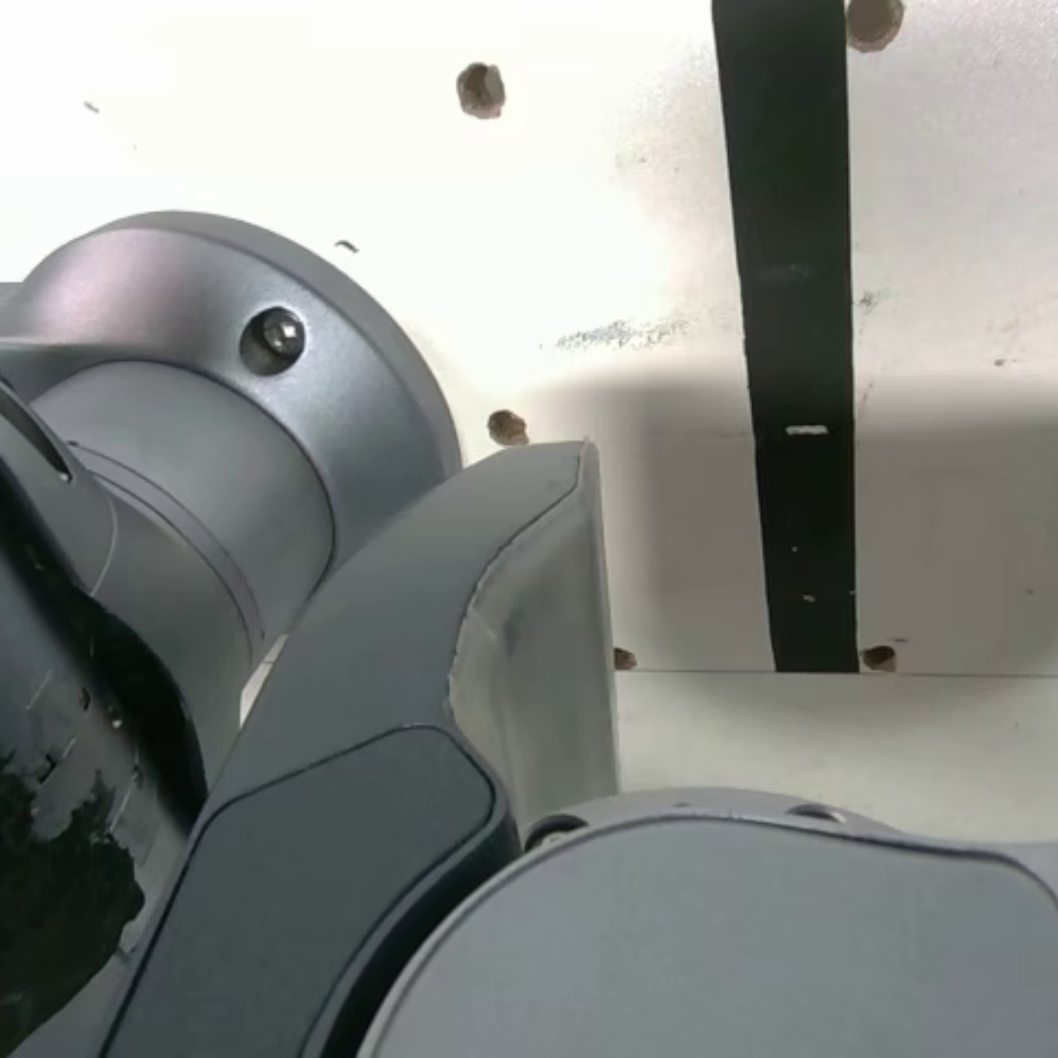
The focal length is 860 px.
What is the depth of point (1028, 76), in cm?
13.1
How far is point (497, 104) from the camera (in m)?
0.148
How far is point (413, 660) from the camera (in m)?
0.080
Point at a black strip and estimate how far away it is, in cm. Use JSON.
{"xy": [779, 45], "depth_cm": 13.5}
